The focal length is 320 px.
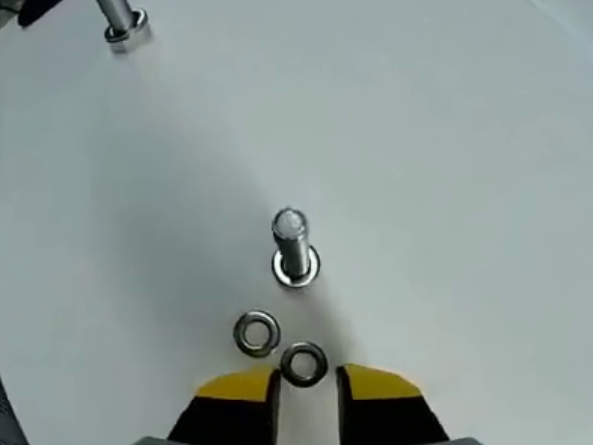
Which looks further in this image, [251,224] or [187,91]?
[187,91]

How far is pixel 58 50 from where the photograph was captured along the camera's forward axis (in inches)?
8.19

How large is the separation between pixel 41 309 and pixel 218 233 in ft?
0.385

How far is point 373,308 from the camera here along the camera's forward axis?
5.10 inches

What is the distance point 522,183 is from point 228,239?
16.0cm

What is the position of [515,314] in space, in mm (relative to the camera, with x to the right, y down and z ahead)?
(107, 44, 124)

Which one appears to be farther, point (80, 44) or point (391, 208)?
point (80, 44)

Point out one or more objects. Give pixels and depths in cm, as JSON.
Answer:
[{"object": "white round table", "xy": [470, 139], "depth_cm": 15.5}, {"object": "larger bolt", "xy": [115, 8], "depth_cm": 15.8}, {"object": "threaded stud", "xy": [293, 246], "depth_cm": 8.4}]

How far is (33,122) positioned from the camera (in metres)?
0.177

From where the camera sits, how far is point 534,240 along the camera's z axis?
135 millimetres

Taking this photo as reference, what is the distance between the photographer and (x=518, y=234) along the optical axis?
137 mm

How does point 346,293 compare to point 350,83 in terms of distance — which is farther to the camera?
point 350,83

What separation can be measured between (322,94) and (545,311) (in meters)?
0.169

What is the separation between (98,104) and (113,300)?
0.133 meters

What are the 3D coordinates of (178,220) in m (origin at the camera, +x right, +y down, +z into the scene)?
(-0.056, -0.001, 0.145)

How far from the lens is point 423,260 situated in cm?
13.5

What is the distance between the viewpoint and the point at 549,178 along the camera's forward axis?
5.76 inches

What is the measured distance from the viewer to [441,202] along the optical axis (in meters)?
0.144
